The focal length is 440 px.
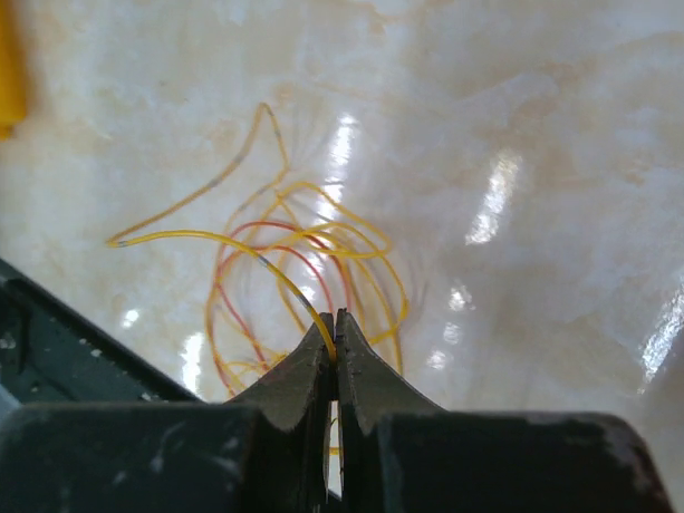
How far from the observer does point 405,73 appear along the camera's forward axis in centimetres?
19.8

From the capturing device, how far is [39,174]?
1.184 ft

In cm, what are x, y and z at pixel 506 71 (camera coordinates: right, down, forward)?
(6.7, -7.5, 17.8)

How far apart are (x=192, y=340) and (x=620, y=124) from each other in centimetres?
27.0

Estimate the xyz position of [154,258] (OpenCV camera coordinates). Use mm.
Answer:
(-130, 1, 304)

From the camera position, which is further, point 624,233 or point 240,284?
point 240,284

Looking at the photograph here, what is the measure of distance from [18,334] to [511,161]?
1.463 ft

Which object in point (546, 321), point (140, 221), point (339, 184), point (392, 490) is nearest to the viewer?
point (392, 490)

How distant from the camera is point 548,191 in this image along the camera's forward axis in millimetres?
176

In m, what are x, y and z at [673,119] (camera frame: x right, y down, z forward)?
(0.118, -0.049, 0.153)

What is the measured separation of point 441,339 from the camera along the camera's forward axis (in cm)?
20.9

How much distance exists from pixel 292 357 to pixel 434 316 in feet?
0.398

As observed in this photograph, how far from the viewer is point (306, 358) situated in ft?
0.328

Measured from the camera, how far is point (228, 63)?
24.7 centimetres

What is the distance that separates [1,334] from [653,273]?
20.51 inches

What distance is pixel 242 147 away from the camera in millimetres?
251

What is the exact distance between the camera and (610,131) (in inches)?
6.41

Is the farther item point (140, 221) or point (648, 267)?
point (140, 221)

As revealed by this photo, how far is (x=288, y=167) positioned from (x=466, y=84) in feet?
0.329

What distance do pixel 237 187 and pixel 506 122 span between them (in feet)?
0.497

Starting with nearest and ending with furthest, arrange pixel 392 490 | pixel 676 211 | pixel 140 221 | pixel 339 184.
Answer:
pixel 392 490
pixel 676 211
pixel 339 184
pixel 140 221

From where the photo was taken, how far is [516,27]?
17.4 cm

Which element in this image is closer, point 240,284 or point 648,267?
point 648,267
